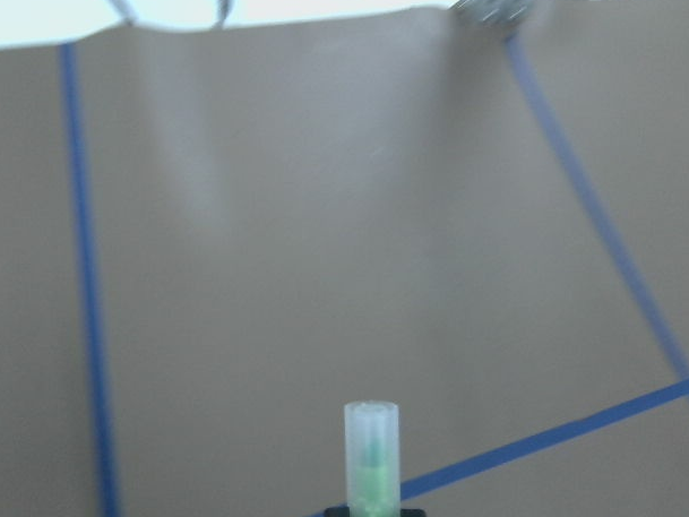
### I'd like the distance from the camera to the cap near x=372, y=430. Answer in cm. Number only.
15.6

### I'd like the distance from the camera to point x=223, y=251. Answer in cm. Number only.
37.4

### I'd like the distance from the camera to point x=630, y=165. Answer in cm. Number only.
48.1

